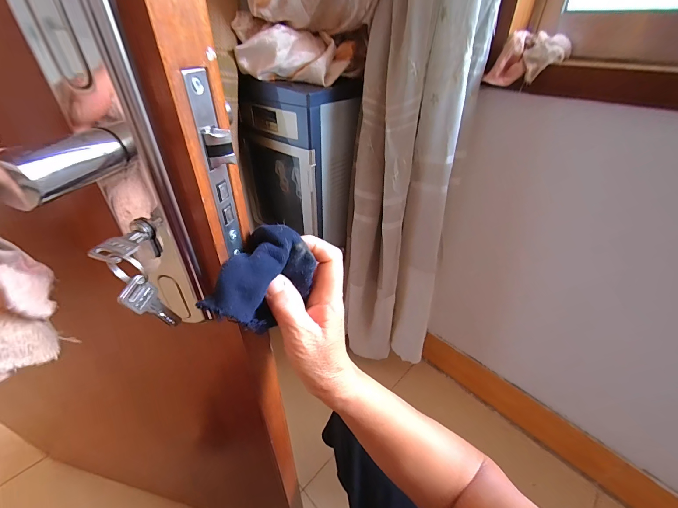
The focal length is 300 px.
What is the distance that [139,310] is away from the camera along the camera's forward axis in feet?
0.595

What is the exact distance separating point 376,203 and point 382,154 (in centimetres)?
12.8

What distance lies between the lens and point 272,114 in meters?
0.718

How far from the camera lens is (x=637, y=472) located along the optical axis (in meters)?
0.776

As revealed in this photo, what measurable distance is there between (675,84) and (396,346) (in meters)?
0.824

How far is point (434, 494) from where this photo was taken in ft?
0.971

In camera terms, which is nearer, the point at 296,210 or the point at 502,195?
the point at 502,195

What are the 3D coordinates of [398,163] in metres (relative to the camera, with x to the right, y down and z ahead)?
(0.136, -0.206, 0.679)

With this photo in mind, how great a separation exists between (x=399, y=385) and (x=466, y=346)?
0.307m

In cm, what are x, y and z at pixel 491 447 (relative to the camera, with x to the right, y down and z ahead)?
(51.9, 65.8, 101.1)

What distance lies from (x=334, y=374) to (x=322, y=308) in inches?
2.30

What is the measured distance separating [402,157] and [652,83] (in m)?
0.435

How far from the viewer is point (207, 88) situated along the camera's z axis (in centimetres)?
16.5

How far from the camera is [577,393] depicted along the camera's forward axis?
0.792 metres

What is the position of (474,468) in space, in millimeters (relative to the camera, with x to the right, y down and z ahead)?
(140, 221, 305)

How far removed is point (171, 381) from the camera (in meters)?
1.230

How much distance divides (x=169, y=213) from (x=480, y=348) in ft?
3.469

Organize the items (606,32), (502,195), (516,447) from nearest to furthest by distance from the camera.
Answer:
1. (502,195)
2. (606,32)
3. (516,447)

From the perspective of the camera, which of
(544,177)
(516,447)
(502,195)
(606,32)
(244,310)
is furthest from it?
(516,447)

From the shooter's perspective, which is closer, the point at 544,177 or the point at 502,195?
the point at 544,177

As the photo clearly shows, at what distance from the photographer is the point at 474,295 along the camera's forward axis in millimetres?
934

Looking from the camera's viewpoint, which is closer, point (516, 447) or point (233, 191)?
point (233, 191)

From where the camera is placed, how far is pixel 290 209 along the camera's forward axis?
93.6 centimetres
